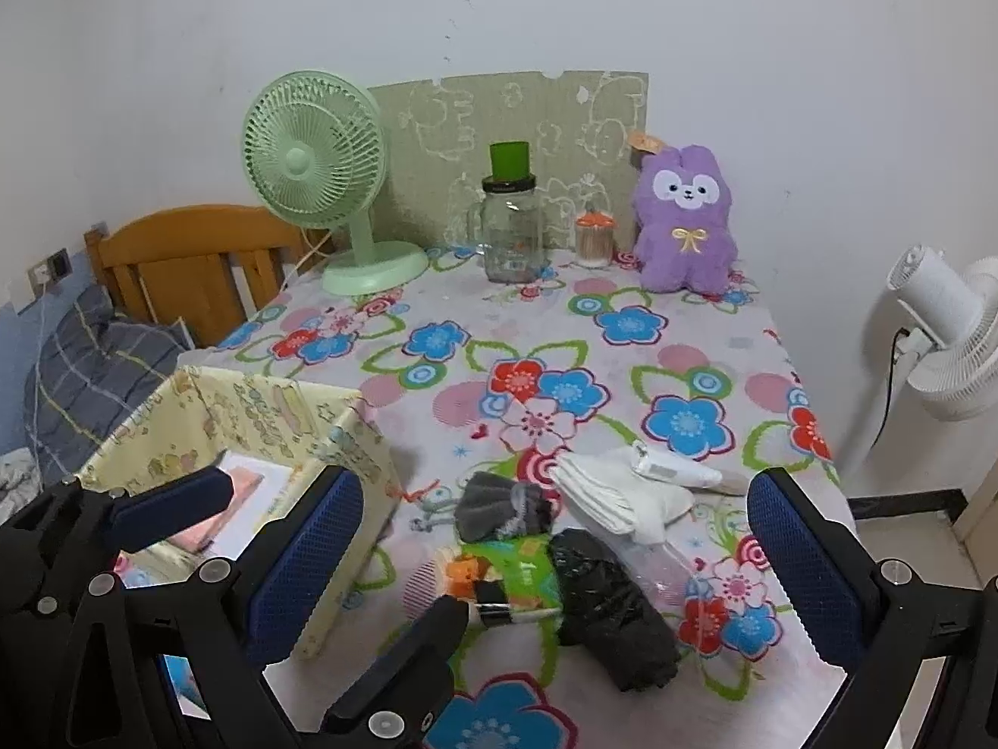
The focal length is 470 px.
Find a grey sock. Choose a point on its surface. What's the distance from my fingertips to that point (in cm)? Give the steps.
Where the fingertips would meet: pixel (557, 467), depth ≈ 12.9 cm
Grey sock: pixel (501, 505), depth ≈ 27.7 cm
Ahead = object depth − fingertip depth = 27.7 − 12.9 = 14.8 cm
Right of the fingertips ≈ -3.3 cm
Down from the fingertips ≈ 6.8 cm
Total distance = √(ahead² + right² + down²) = √(14.8² + (-3.3)² + 6.8²) = 16.6 cm
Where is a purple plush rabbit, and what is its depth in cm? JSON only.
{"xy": [683, 221], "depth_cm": 57.3}
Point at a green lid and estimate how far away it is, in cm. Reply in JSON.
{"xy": [509, 161], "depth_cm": 56.0}
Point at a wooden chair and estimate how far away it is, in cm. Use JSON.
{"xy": [179, 266], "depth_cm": 83.3}
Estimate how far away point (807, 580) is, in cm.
7.5
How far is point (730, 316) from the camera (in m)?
0.543
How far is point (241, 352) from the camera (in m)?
0.503
